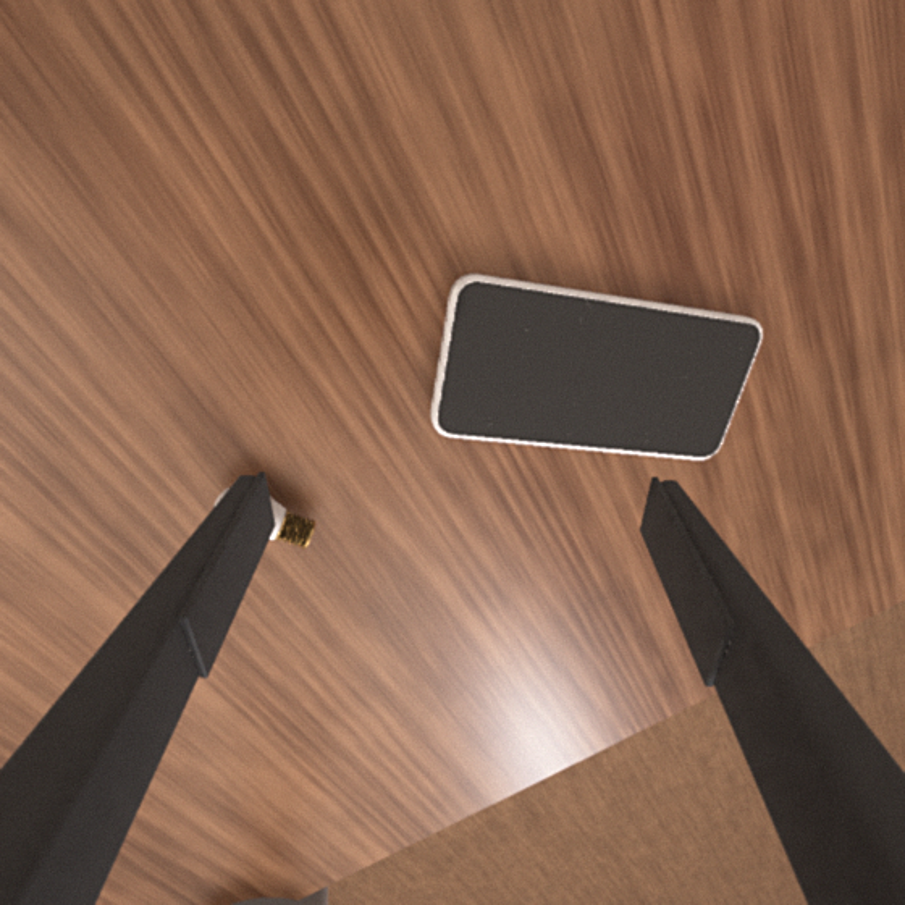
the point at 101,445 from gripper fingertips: 7.2 inches
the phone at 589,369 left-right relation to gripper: right
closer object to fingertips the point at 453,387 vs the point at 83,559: the point at 453,387
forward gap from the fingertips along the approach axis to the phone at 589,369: 5.1 inches
